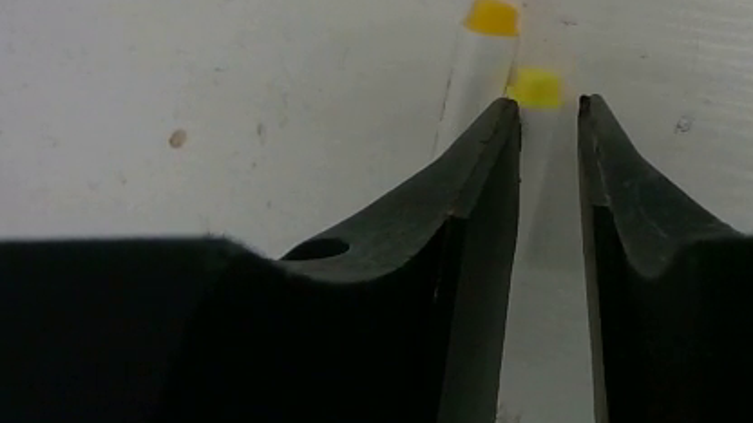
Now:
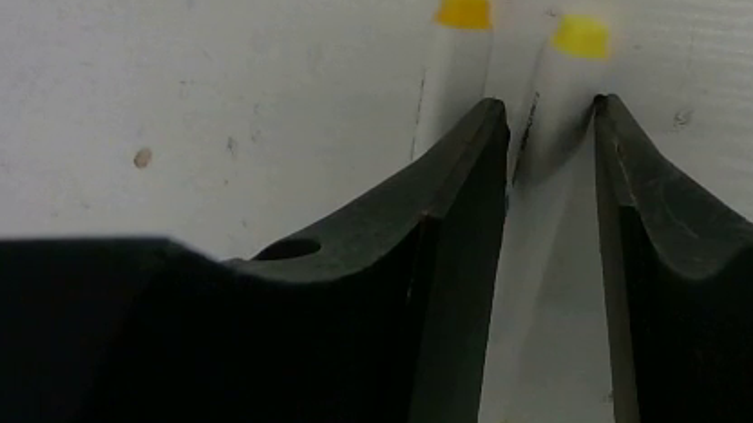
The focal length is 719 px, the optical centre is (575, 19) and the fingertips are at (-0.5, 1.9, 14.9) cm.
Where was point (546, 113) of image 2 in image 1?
[558, 117]
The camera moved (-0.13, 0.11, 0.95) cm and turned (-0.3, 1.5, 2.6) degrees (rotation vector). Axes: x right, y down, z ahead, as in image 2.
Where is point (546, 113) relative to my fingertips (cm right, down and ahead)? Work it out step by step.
Same point in image 1: (558, 117)
Lens distortion: small
Corrected for the turn = (558, 117) rotated by (0.3, -1.5, -2.6) degrees = (544, 114)
Disparity in x = 544 - 546 = -2 px, too small to triangulate
Estimated depth ~ 15.1 cm
Right of the camera = (x - centre x) * depth / focal length = (546 - 575) * 15.1 / 719 = -0.6 cm
Down from the camera = (y - centre y) * depth / focal length = (113 - 19) * 15.1 / 719 = 2.0 cm
From the fingertips = (right, down, depth) - fingertips = (-0.6, 2.0, 15.1) - (-0.5, 1.9, 14.9) = (-0.1, 0.1, 0.2) cm
Between the fingers? yes
